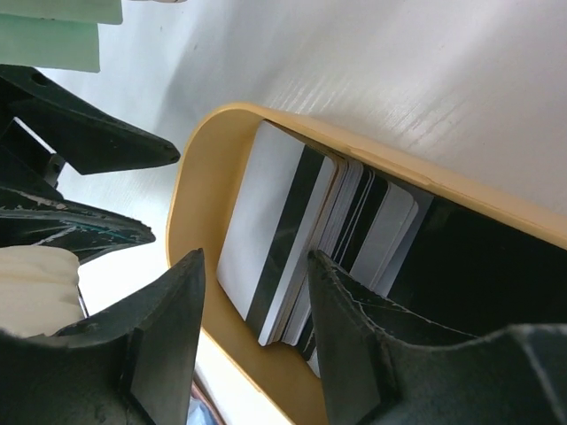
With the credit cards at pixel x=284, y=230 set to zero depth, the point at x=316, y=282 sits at -0.036 m.
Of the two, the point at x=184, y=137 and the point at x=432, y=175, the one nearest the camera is the point at x=432, y=175.
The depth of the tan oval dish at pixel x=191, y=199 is 0.184 m.
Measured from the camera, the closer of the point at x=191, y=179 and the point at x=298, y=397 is the point at x=298, y=397.
